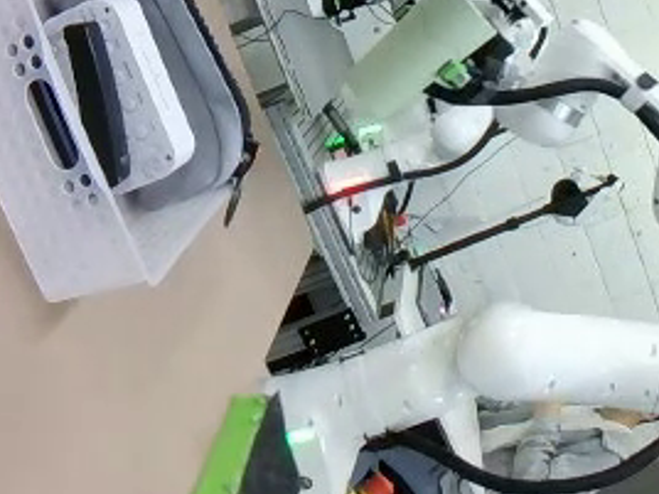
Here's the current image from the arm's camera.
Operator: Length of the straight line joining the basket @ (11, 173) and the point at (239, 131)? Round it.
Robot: 21 centimeters
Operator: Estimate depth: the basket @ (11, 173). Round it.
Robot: 50 centimeters
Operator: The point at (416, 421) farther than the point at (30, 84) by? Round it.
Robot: 60 centimeters
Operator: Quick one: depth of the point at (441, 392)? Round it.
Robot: 103 centimeters
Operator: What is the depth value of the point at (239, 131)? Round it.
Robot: 68 centimeters
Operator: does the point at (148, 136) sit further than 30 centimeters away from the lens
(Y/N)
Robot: Y
